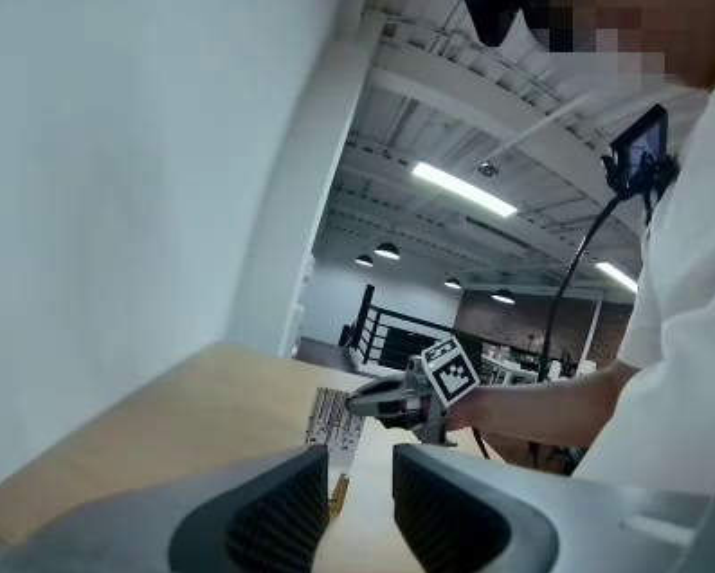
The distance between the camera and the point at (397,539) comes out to 32 cm.
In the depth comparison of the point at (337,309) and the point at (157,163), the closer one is the point at (157,163).
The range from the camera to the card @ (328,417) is 39 cm.
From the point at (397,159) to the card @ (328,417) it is 344 cm.
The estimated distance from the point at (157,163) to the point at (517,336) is 452 cm.
